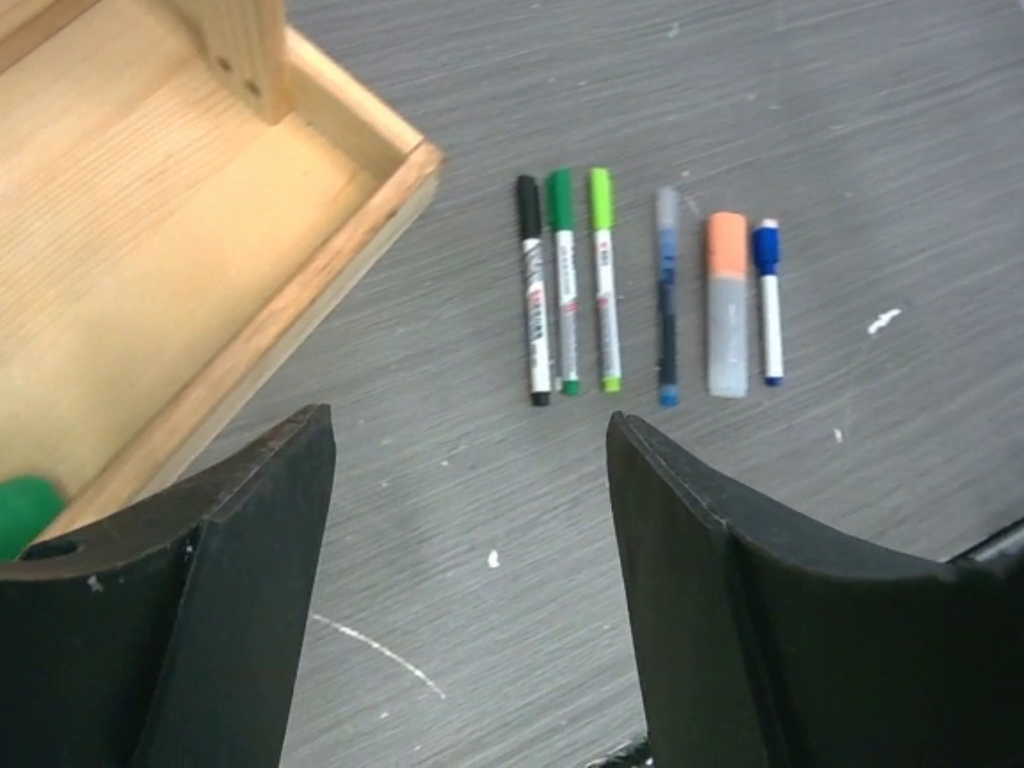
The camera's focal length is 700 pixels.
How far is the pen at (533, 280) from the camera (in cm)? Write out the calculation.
Real size ≈ 14.0 cm
Endpoints: (526, 176), (543, 405)
Apparent size = √((543 - 526)² + (405 - 176)²) = 230 px
Distance from the camera = focal length · real size / apparent size = 700 · 14.0 / 230 = 42.6 cm
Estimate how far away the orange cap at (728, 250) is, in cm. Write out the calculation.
Real size ≈ 4.2 cm
Endpoints: (728, 212), (728, 276)
Apparent size = 276 - 212 = 64 px
Distance from the camera = focal length · real size / apparent size = 700 · 4.2 / 64 = 45.9 cm
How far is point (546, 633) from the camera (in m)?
0.371
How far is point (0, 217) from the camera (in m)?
0.358
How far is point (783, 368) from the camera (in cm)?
44.1
